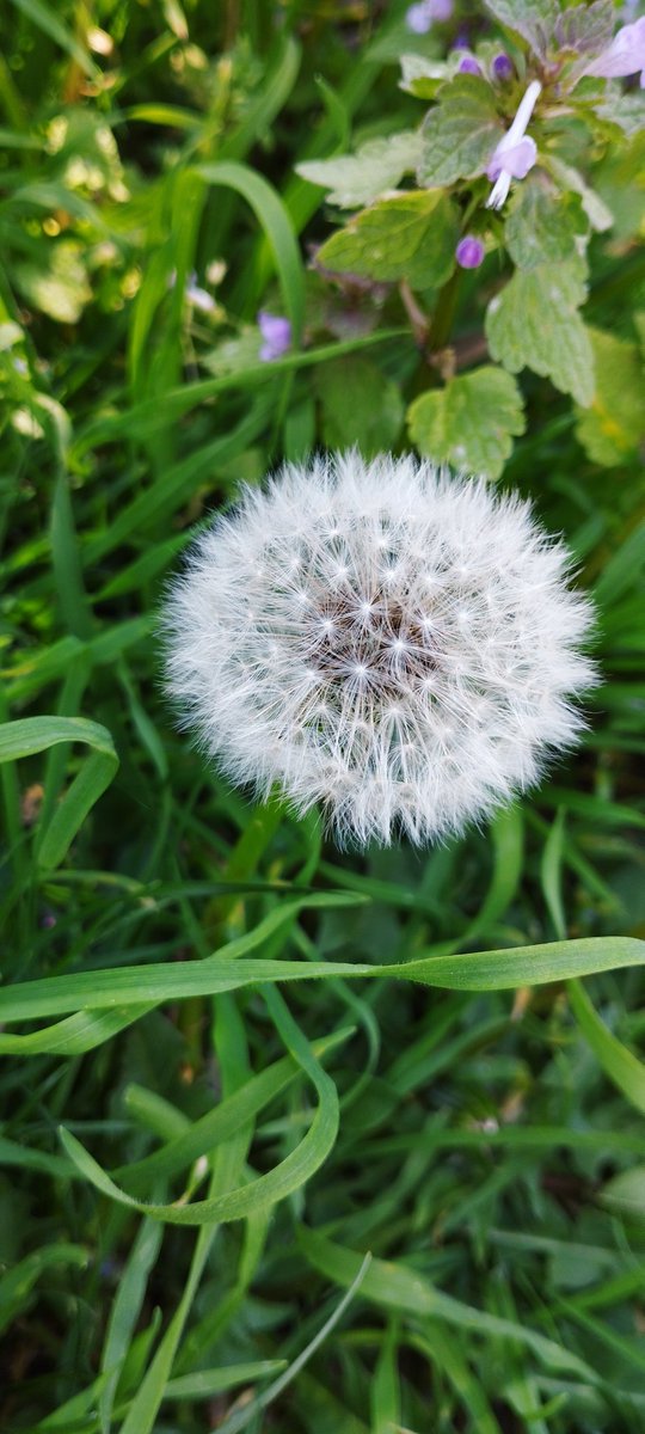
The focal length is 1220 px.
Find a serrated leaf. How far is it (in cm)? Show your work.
Position in the image: (397, 241)
Opposite edges: (318, 257), (458, 228)
Apparent size = √((458 - 318)² + (257 - 228)²) = 143 px
Actual size ≈ 1.8 cm
Distance = focal length · actual size / apparent size = 1220 · 1.8 / 143 = 15.4 cm
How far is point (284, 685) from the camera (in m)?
0.147
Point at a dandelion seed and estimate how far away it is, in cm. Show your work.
Position in the image: (392, 668)
Opposite edges: (167, 605), (587, 686)
Apparent size = √((587 - 167)² + (686 - 605)²) = 428 px
Actual size ≈ 5.1 cm
Distance = focal length · actual size / apparent size = 1220 · 5.1 / 428 = 14.5 cm
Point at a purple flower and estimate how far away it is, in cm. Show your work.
Position in the image: (514, 151)
Opposite edges: (493, 208), (538, 80)
Apparent size = √((538 - 493)² + (208 - 80)²) = 136 px
Actual size ≈ 1.5 cm
Distance = focal length · actual size / apparent size = 1220 · 1.5 / 136 = 13.5 cm
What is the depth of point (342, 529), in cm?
14.9
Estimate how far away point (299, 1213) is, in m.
0.188
